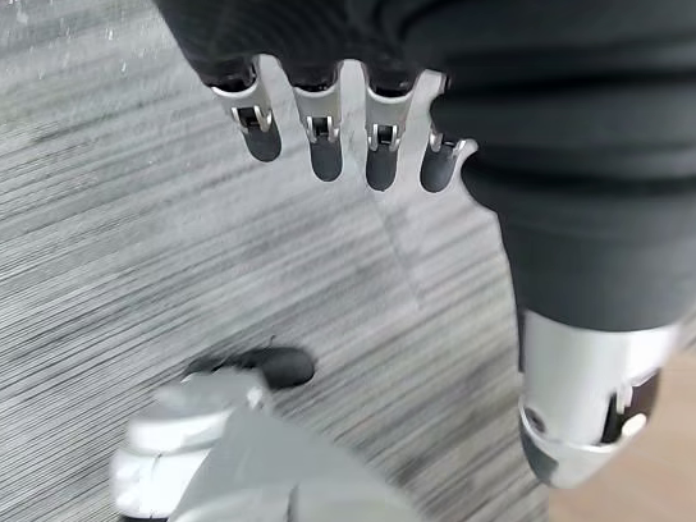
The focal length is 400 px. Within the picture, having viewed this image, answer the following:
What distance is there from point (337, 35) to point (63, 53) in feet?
2.178

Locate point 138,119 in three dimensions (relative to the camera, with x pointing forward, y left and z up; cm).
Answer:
(57.7, 29.1, 19.6)

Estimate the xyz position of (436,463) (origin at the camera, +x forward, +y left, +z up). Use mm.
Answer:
(650, -150, -341)

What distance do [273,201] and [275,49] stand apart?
0.545 meters

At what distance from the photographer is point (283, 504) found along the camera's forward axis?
0.172 metres

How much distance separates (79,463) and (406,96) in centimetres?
62.5

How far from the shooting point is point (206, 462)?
0.222m

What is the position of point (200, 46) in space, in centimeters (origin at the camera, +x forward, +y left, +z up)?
(8.8, 3.1, 4.5)

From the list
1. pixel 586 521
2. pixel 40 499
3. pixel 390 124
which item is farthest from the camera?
pixel 586 521

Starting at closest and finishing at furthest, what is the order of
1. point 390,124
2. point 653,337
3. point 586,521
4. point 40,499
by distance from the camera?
point 653,337
point 390,124
point 40,499
point 586,521

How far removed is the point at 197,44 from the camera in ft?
0.287

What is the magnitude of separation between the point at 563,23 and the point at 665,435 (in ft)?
2.018

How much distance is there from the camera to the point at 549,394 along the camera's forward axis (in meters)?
0.074

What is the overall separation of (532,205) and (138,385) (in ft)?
2.001

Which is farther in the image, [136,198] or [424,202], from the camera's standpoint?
[424,202]

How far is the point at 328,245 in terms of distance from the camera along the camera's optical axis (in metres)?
0.631

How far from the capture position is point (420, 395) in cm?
65.2

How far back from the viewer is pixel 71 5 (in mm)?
569

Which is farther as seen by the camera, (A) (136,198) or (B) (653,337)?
(A) (136,198)

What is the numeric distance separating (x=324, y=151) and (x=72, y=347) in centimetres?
52.6

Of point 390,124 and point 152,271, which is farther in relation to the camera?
point 152,271

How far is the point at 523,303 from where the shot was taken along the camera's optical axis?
0.071 meters

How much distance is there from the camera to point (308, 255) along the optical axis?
24.49 inches
